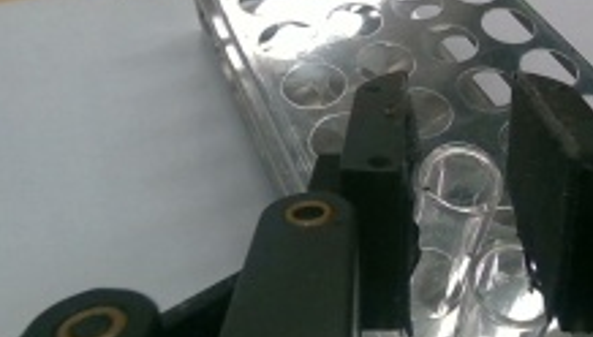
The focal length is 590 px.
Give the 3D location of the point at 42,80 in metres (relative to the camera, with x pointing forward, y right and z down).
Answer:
(0.299, -0.117, -0.043)

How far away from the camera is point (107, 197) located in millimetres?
252

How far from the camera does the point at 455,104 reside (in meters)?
0.168

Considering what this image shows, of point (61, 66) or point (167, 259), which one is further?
point (61, 66)

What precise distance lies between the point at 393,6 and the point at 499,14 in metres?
0.038

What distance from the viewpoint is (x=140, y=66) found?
30.0 cm

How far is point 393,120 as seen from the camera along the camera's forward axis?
91 millimetres

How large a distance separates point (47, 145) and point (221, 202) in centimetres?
8.3

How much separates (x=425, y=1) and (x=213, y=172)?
11.3cm

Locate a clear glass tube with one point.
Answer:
(450, 226)

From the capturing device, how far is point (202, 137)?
0.878 feet

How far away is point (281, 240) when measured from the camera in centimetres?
7.0

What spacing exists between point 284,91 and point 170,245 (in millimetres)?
88

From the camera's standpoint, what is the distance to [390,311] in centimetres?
8.6

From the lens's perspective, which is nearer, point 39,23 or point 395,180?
point 395,180

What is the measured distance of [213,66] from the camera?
0.973ft

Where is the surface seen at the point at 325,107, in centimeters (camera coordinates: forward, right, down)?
(17.2, 0.9, -1.8)

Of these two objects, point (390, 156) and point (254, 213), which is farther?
point (254, 213)
